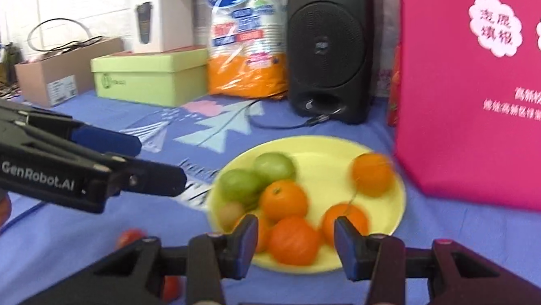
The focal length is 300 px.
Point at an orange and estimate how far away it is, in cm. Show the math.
Position in the image: (283, 198)
Edges: (259, 204), (306, 195)
Size in the image = sqrt((306 - 259)^2 + (204 - 195)^2) = 48 px
Real size ≈ 4.0 cm
Distance from the camera = focal length * real size / size in the image = 300 * 4.0 / 48 = 25.0 cm
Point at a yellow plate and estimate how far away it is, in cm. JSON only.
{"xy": [323, 160], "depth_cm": 34.8}
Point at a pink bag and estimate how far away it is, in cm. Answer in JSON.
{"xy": [507, 115], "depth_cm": 25.3}
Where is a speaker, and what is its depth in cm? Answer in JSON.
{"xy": [330, 9], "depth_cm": 36.7}
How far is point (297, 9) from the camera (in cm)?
39.0
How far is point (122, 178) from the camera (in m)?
0.14
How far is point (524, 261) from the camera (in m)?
0.20
